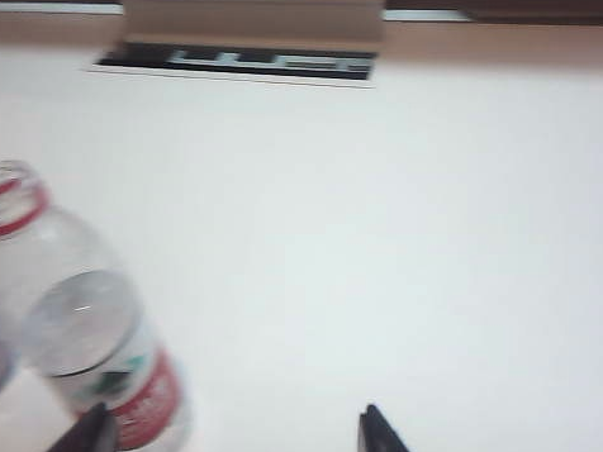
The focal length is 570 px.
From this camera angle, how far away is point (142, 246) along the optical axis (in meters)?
0.52

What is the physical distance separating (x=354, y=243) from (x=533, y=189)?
16.9 centimetres

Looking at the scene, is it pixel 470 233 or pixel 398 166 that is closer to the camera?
pixel 470 233

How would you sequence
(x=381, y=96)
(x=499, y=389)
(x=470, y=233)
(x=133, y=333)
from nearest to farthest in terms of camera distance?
(x=133, y=333) < (x=499, y=389) < (x=470, y=233) < (x=381, y=96)

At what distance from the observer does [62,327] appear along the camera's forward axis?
0.27 metres

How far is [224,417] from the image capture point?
1.310 ft

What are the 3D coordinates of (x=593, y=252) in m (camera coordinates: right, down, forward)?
(0.230, 0.021, 0.461)

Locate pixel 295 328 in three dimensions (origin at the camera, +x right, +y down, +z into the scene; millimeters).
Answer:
(-4, 78, 442)

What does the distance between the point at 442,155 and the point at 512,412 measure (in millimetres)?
261

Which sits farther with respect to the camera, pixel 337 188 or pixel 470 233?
pixel 337 188

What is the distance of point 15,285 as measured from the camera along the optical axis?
260mm

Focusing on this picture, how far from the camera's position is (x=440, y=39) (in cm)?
70.9

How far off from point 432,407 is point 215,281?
19.7 centimetres

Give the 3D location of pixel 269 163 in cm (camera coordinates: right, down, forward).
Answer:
(-3.3, -6.3, 58.1)

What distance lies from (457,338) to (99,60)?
605 mm

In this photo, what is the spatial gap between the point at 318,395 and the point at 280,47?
487 mm

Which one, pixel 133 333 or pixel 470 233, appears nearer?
pixel 133 333

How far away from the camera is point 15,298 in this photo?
0.26m

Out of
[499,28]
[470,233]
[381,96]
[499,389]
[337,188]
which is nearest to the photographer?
[499,389]

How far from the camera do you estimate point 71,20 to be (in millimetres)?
865

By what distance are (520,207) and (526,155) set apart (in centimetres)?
7.1

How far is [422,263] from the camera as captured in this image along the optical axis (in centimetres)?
47.1

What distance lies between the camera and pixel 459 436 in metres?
0.38
